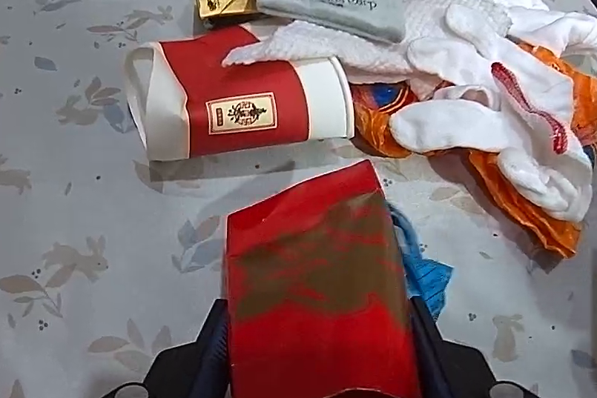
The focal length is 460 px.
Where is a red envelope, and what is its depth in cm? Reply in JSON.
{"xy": [321, 345], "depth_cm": 9.5}
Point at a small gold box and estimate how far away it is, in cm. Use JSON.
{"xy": [234, 0], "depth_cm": 21.1}
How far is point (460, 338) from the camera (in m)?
0.183
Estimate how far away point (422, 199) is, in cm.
21.5
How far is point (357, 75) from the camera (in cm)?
22.1
